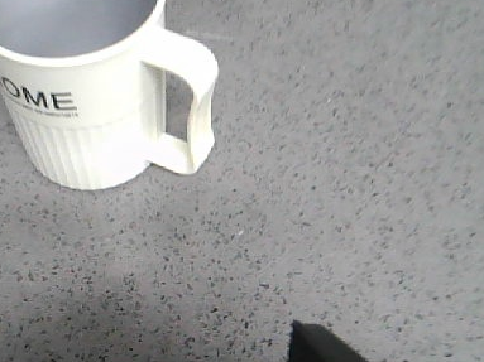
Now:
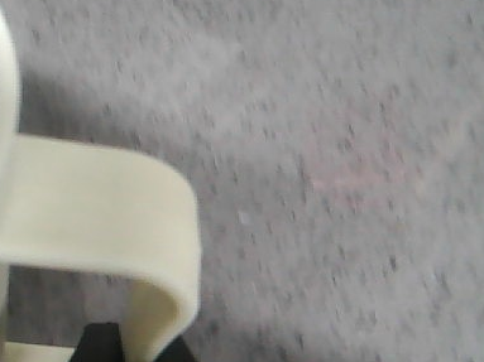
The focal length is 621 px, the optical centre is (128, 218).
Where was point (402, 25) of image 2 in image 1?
out of view
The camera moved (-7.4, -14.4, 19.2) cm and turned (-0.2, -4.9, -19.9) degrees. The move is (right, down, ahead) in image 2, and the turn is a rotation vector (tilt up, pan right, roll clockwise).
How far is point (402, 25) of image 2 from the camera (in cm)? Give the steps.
Same point in image 1: out of view, so can't triangulate
Depth by eye ≈ 25.7 cm
